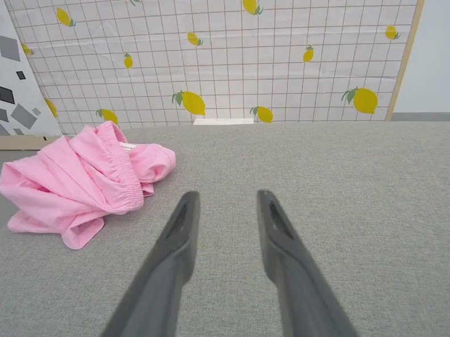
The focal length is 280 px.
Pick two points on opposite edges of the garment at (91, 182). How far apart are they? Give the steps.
Physical span ≈ 21.3 cm
Opposite edges: (8, 221), (167, 148)
Apparent span = √((167 - 8)² + (221 - 148)²) = 175 px
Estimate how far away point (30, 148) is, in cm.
122.3
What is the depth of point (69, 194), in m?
0.30
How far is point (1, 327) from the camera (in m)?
0.24
